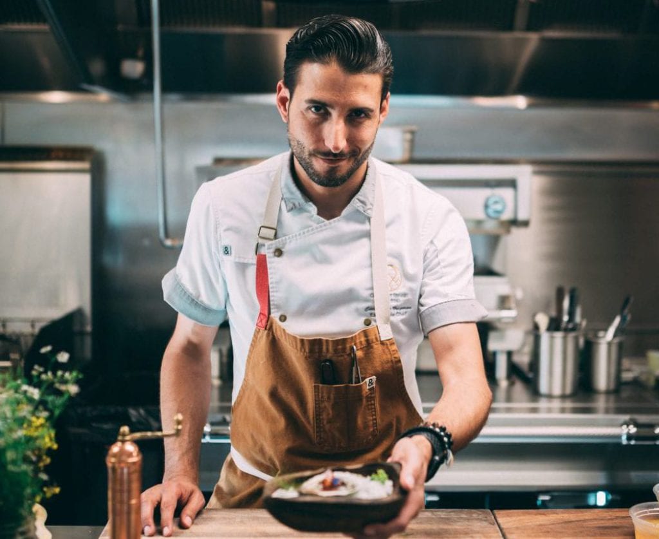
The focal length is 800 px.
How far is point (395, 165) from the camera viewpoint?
10.5 ft

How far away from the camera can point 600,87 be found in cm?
355

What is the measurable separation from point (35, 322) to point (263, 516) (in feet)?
7.34

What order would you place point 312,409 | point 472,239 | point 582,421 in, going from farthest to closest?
point 472,239
point 582,421
point 312,409

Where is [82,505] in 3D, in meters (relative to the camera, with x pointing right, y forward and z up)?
(-0.89, 2.90, -0.85)

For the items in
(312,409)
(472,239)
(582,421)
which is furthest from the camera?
(472,239)

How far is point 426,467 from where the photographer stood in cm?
145

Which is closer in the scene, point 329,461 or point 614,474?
point 329,461

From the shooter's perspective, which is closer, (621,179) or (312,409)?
(312,409)

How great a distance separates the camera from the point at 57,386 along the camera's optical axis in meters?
1.36

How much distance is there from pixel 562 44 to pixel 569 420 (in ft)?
5.24

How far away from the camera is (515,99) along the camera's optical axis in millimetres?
3541

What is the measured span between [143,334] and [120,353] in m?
0.14

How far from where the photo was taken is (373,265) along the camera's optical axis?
1.96 m

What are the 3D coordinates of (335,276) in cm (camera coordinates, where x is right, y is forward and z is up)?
(1, 196, -2)

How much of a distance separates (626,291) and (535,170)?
2.30 feet

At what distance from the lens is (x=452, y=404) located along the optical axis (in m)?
1.73

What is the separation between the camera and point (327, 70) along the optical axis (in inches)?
67.8

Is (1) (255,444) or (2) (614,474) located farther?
(2) (614,474)

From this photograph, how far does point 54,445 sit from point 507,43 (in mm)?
2685

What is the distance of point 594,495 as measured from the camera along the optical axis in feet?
9.36

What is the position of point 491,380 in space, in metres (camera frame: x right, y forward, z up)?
(0.67, 3.30, -0.46)

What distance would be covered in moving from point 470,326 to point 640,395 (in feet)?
5.14
